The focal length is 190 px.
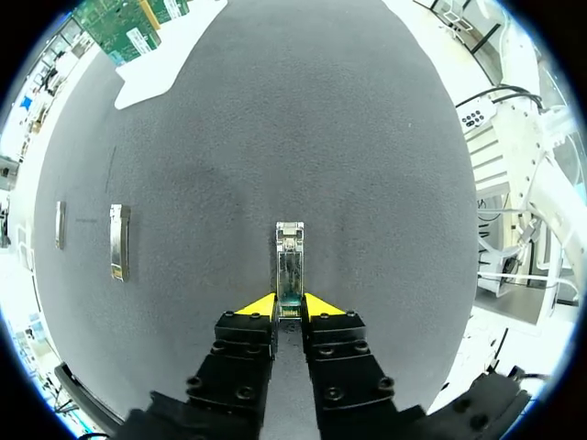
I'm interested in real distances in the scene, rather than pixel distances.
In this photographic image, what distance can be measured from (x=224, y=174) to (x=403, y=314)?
15.0cm

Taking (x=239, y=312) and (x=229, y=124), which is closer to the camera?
(x=239, y=312)

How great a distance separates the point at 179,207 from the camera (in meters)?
0.107

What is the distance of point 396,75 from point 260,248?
19.6 cm

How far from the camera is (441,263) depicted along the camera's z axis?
4.41 inches

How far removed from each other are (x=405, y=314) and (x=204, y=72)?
0.250 meters

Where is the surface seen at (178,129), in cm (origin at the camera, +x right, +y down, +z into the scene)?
(-8.6, -6.9, 11.1)

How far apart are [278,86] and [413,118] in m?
0.111

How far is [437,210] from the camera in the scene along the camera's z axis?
0.115 metres

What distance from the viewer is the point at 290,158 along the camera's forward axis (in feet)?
0.369

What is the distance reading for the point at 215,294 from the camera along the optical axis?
104mm

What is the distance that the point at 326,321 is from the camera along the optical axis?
0.255 feet

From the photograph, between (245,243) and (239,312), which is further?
(245,243)

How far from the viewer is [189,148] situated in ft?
0.361

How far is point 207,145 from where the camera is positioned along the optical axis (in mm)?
111

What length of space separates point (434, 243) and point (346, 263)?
2.81 inches

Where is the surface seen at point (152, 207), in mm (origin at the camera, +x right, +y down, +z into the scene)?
(-98, -11, 106)

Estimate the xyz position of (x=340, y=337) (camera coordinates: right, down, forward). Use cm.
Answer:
(1.9, 4.9, 7.0)

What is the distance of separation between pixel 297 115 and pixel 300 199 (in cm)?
5.9

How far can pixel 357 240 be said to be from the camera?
0.362ft
